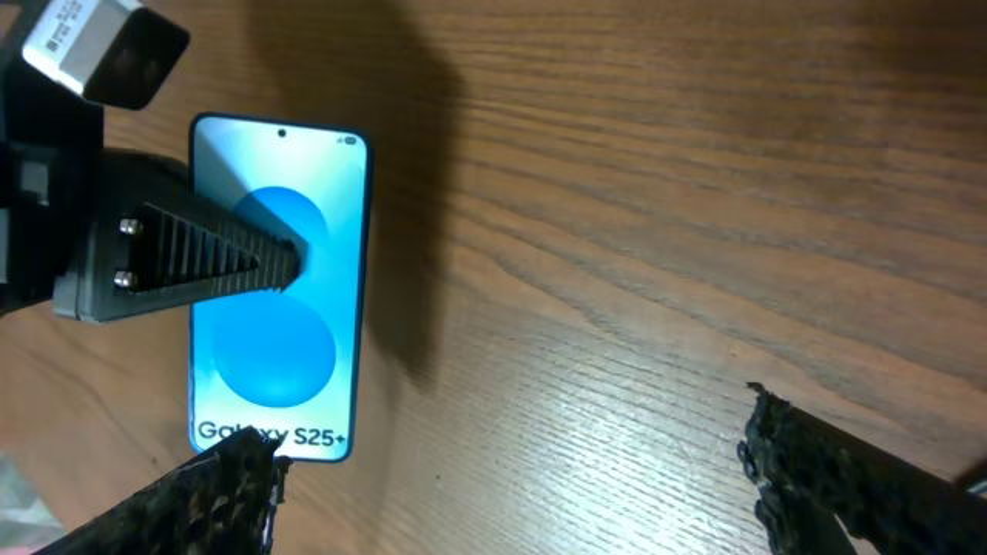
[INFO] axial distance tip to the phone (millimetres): 136
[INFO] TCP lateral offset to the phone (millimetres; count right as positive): -88
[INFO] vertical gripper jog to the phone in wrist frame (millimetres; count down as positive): -24
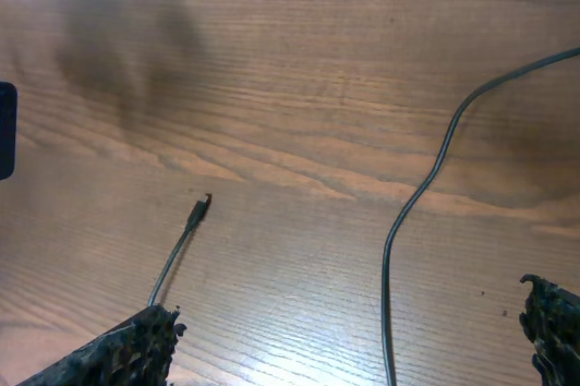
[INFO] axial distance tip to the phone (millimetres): 189
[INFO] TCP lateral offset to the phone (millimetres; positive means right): -251
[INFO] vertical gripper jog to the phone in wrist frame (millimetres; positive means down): -3
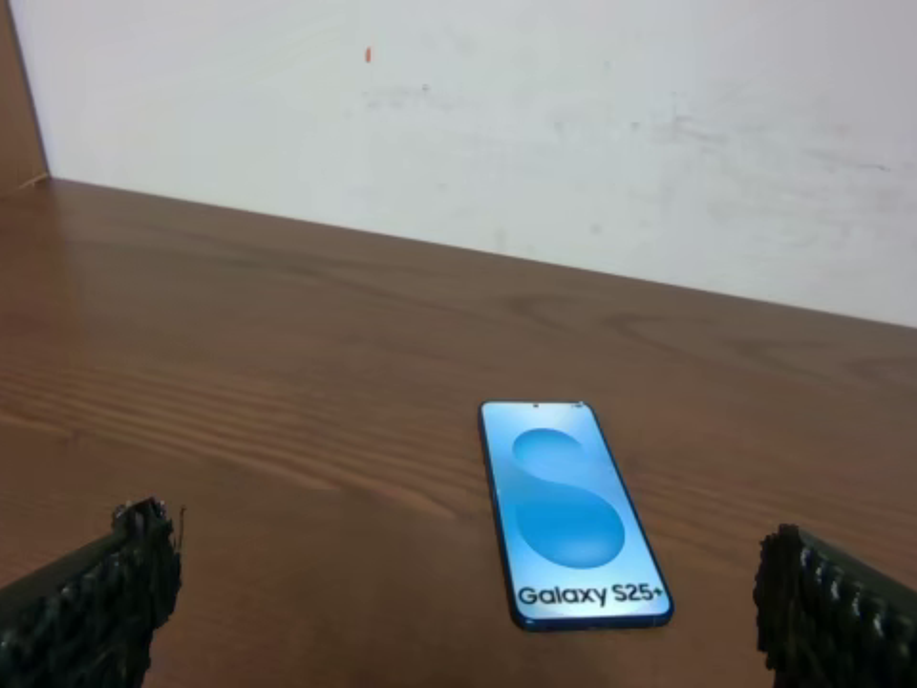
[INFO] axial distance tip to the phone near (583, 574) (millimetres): 143
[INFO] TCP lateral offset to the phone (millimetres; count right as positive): 55
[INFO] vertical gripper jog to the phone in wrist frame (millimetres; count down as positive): 153
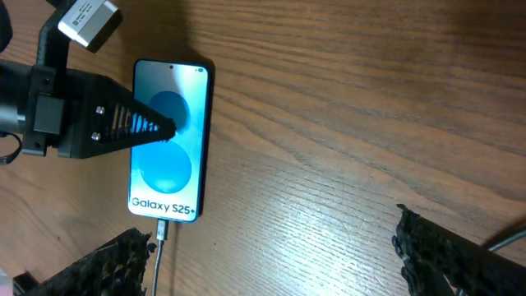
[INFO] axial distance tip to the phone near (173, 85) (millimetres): 181
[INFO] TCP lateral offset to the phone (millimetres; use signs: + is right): -84
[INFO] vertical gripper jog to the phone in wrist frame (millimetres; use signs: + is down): -20
